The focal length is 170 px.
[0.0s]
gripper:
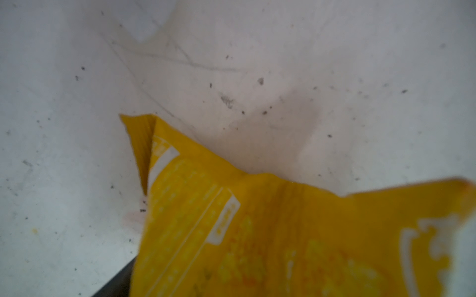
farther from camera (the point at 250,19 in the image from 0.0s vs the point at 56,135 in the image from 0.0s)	The point at 56,135 in the image from 0.0s
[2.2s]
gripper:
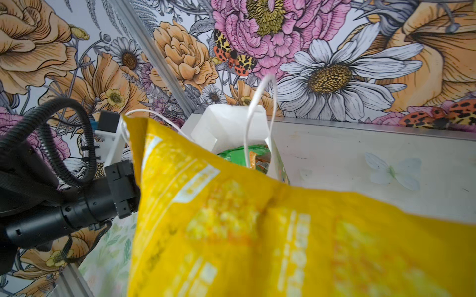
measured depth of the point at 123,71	61.4 centimetres
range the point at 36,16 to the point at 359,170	90.5 centimetres
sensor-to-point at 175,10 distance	50.9 centimetres
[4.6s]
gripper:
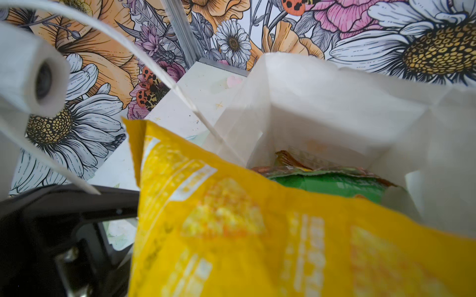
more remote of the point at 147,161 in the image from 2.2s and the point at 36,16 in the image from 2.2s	The point at 36,16 in the image from 2.2s
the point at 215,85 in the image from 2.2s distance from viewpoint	67.9 centimetres
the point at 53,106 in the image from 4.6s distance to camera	9.2 centimetres
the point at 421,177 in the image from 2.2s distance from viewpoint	36.7 centimetres
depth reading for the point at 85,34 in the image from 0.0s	7.7 centimetres
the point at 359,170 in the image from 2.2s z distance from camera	41.7 centimetres
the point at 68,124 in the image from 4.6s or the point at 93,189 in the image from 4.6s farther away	The point at 68,124 in the image from 4.6s
